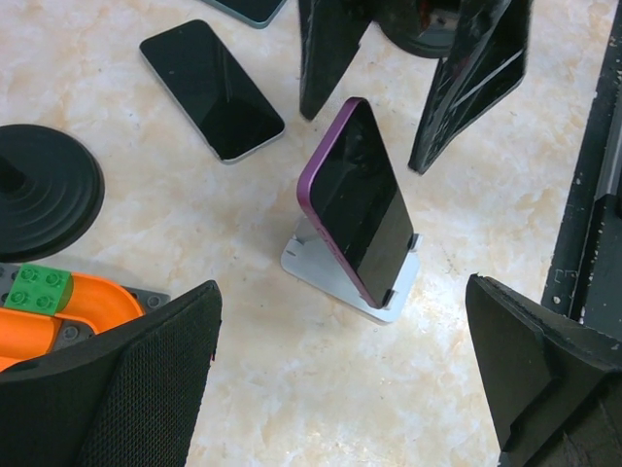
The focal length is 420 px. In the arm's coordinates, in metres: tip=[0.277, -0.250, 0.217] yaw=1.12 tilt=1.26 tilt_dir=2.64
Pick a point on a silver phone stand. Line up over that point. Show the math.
Silver phone stand: at (309, 262)
Going straight down, the gripper lands at: (308, 351)
Error right in the picture: about -0.002 m
Error up in the picture: about 0.073 m
Picture right, in the arm's axes = (cos(yaw), sin(yaw)) = (cos(1.12), sin(1.12)) = (0.436, 0.900)
Picture up, in the arm's axes = (-sin(yaw), cos(yaw)) = (-0.900, 0.436)
Move = error right * picture right + error up * picture up = -0.002 * (0.436, 0.900) + 0.073 * (-0.900, 0.436) = (-0.067, 0.030) m
Target = tip + move = (0.277, -0.250) + (-0.067, 0.030) = (0.210, -0.220) m
Distance to move = sqrt((-0.067)^2 + 0.030^2) = 0.073 m
Lined up to begin with (within 0.02 m)? 0.073 >= 0.02, so no
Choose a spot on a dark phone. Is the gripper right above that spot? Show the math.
Dark phone: at (217, 94)
Going straight down, the gripper lands at: (308, 351)
Error right in the picture: about -0.093 m
Error up in the picture: about 0.225 m
Picture right, in the arm's axes = (cos(yaw), sin(yaw)) = (cos(1.12), sin(1.12)) = (0.436, 0.900)
Picture up, in the arm's axes = (-sin(yaw), cos(yaw)) = (-0.900, 0.436)
Move = error right * picture right + error up * picture up = -0.093 * (0.436, 0.900) + 0.225 * (-0.900, 0.436) = (-0.243, 0.014) m
Target = tip + move = (0.277, -0.250) + (-0.243, 0.014) = (0.034, -0.236) m
Distance to move = sqrt((-0.243)^2 + 0.014^2) = 0.243 m
Lined up (within 0.02 m)? 0.243 >= 0.02, so no
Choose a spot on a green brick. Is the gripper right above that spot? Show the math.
Green brick: at (43, 284)
Going straight down, the gripper lands at: (308, 351)
Error right in the picture: about -0.186 m
Error up in the picture: about 0.036 m
Picture right, in the arm's axes = (cos(yaw), sin(yaw)) = (cos(1.12), sin(1.12)) = (0.436, 0.900)
Picture up, in the arm's axes = (-sin(yaw), cos(yaw)) = (-0.900, 0.436)
Move = error right * picture right + error up * picture up = -0.186 * (0.436, 0.900) + 0.036 * (-0.900, 0.436) = (-0.113, -0.152) m
Target = tip + move = (0.277, -0.250) + (-0.113, -0.152) = (0.164, -0.402) m
Distance to move = sqrt((-0.113)^2 + (-0.152)^2) = 0.189 m
Lined up (within 0.02 m)? 0.189 >= 0.02, so no
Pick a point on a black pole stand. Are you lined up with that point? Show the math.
Black pole stand: at (17, 187)
Going straight down, the gripper lands at: (308, 351)
Error right in the picture: about -0.223 m
Error up in the picture: about 0.110 m
Picture right, in the arm's axes = (cos(yaw), sin(yaw)) = (cos(1.12), sin(1.12)) = (0.436, 0.900)
Picture up, in the arm's axes = (-sin(yaw), cos(yaw)) = (-0.900, 0.436)
Move = error right * picture right + error up * picture up = -0.223 * (0.436, 0.900) + 0.110 * (-0.900, 0.436) = (-0.196, -0.153) m
Target = tip + move = (0.277, -0.250) + (-0.196, -0.153) = (0.081, -0.403) m
Distance to move = sqrt((-0.196)^2 + (-0.153)^2) = 0.249 m
Lined up (within 0.02 m)? 0.249 >= 0.02, so no
